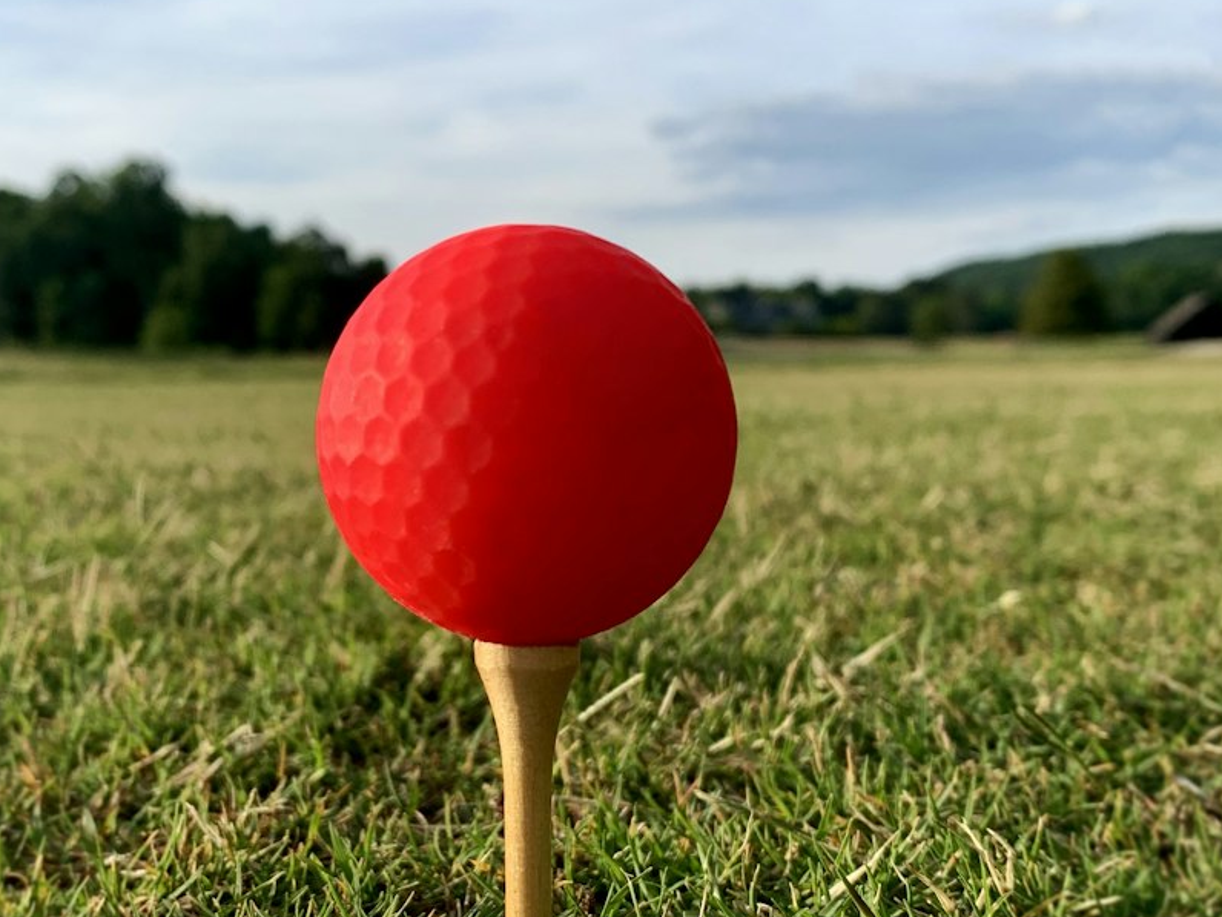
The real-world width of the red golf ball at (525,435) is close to 4.2 centimetres.
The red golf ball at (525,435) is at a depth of 14.9 centimetres.
